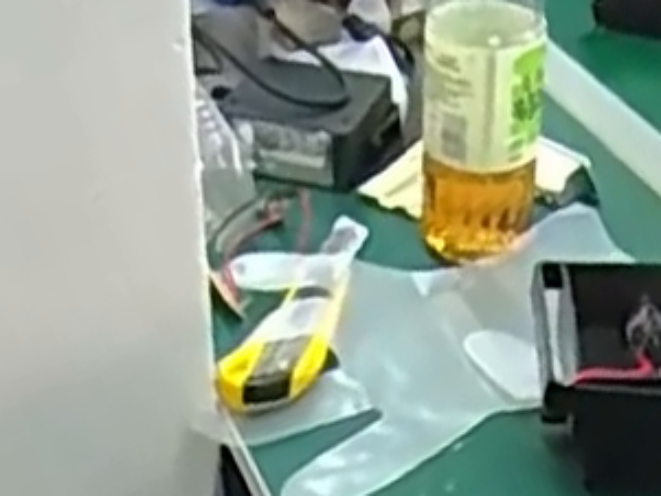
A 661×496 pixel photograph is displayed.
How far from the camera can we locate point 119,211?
2.211ft

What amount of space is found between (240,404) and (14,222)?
0.430 ft

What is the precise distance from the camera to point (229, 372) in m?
0.696

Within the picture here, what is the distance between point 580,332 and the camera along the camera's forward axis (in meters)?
0.673

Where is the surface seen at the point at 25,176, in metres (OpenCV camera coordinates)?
(-0.132, -0.031, 0.659)

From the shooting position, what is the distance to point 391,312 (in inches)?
29.91

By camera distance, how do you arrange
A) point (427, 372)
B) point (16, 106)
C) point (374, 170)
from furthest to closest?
point (374, 170) > point (427, 372) > point (16, 106)

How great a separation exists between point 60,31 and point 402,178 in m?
0.312

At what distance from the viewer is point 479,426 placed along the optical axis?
0.680 metres

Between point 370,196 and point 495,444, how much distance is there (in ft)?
0.711

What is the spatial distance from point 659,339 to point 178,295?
224mm

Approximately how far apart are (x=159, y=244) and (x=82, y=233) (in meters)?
0.034

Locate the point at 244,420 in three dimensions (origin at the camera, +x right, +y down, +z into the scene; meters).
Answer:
(-0.039, 0.081, 0.691)

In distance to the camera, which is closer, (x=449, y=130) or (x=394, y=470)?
(x=394, y=470)

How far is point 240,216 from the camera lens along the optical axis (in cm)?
79.7

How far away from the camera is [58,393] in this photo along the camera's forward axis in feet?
2.270

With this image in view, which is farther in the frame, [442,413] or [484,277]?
[484,277]

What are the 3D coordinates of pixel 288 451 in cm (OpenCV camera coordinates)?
(-1.9, 9.3, 67.5)

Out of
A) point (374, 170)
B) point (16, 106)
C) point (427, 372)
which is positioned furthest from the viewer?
point (374, 170)

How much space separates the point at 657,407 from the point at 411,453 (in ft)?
0.412

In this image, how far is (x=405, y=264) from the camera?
0.808 meters

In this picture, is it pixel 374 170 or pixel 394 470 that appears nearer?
pixel 394 470

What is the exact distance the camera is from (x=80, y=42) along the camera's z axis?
1.980 feet
